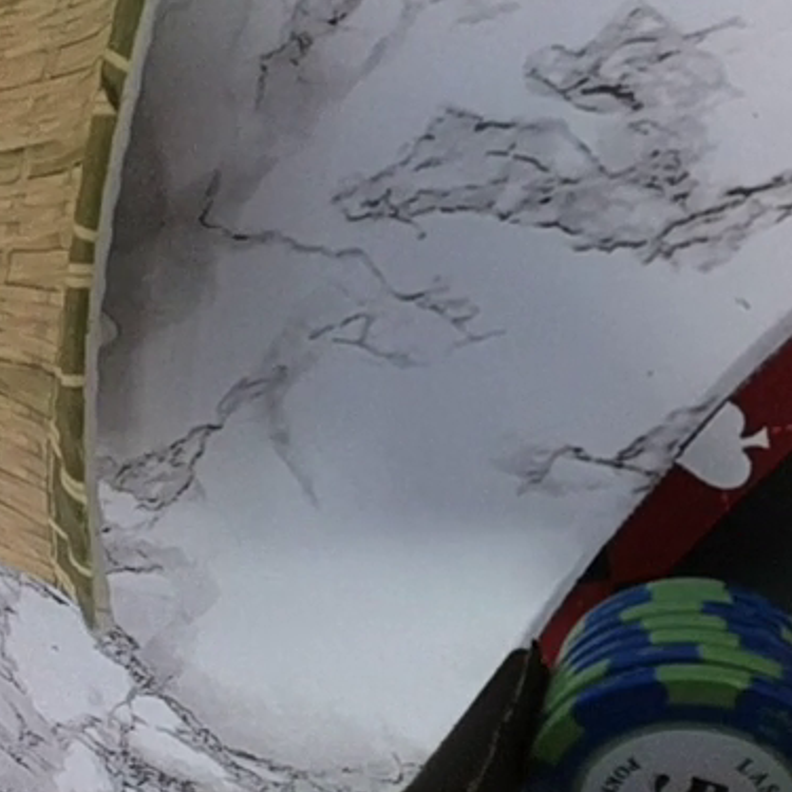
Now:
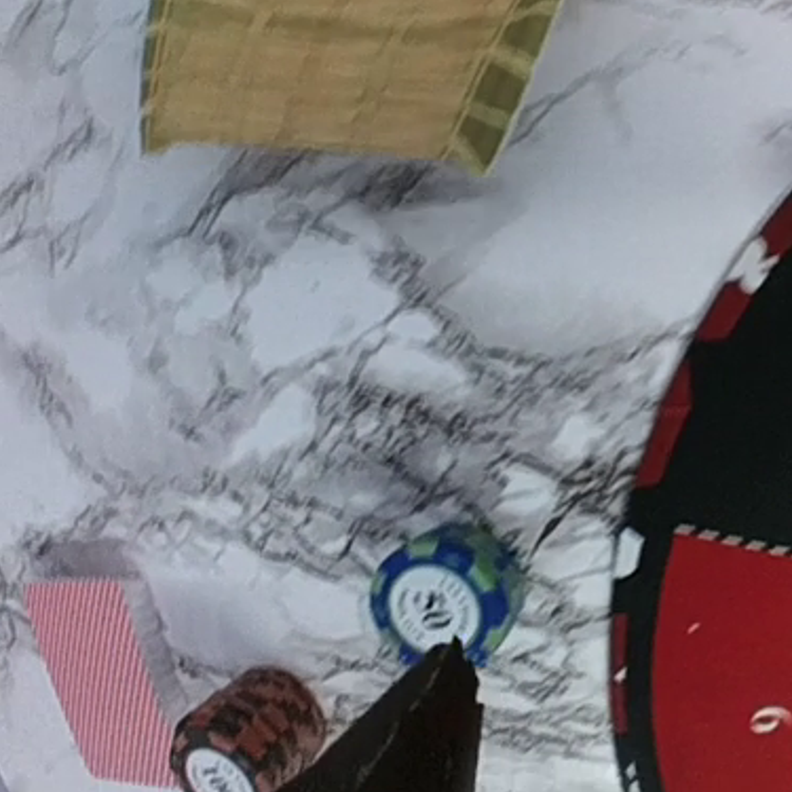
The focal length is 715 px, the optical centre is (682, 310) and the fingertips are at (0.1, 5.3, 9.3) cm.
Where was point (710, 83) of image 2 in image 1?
[419, 384]
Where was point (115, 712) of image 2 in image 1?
out of view
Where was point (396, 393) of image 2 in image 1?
[167, 774]
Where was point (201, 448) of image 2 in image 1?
[32, 775]
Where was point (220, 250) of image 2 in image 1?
out of view
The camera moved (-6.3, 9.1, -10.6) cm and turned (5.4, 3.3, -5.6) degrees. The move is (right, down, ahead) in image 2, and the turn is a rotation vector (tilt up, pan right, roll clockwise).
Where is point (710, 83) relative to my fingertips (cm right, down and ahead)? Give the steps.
Match in image 1: (419, 384)
Lens distortion: small
Corrected for the turn = (419, 384) rotated by (-5.4, -3.3, 5.6) degrees = (358, 426)
Parallax in x = 358 - 710 = -352 px
Pixels from centre = 358 - 682 = -324 px
Depth = (focal length · move right - pixels from centre · move ahead) / parallax = (715 · (-6.3) - (-324) · (-10.6)) / (-352) = (-4504.5 - 3434.4) / (-352) = -7938.9 / (-352) = 22.6 cm
Right of the camera ≈ 0.9 cm
Down from the camera ≈ -7.4 cm
From the fingertips = (right, down, depth) - fingertips = (0.9, -7.4, 22.6) - (0.1, 5.3, 9.3) = (0.8, -12.7, 13.3) cm
Between the fingers? no
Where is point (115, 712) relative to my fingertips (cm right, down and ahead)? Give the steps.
Match in image 1: out of view, so can't triangulate
Estimated depth ≈ 18.5 cm
Right of the camera ≈ -22.0 cm
Down from the camera ≈ 15.6 cm
From the fingertips = (right, down, depth) - fingertips = (-22.0, 15.6, 18.5) - (0.1, 5.3, 9.3) = (-22.1, 10.3, 9.2) cm
Between the fingers? no
